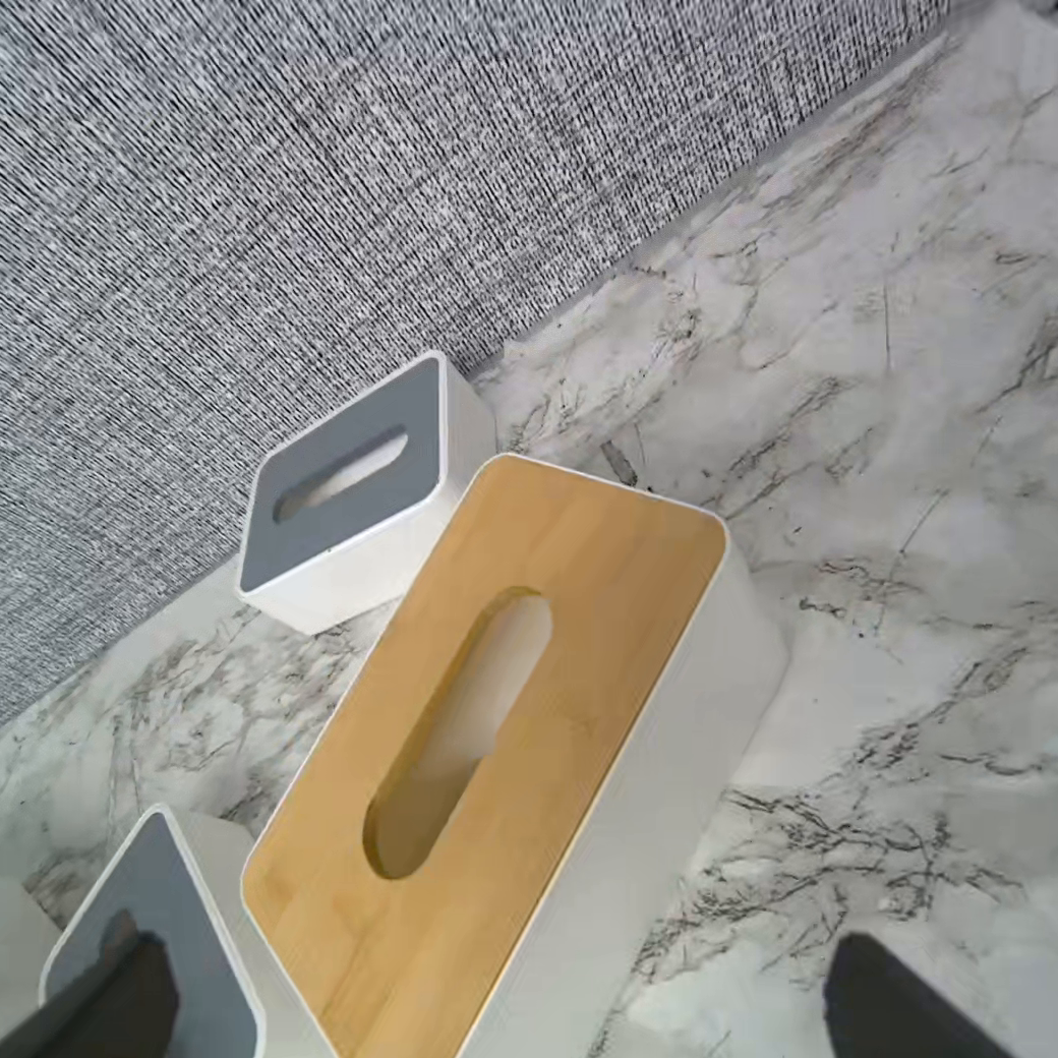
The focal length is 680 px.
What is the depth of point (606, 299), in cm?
47.2
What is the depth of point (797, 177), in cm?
41.9
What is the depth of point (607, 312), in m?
0.465
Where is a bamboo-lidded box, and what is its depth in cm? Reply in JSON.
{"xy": [477, 841], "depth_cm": 23.6}
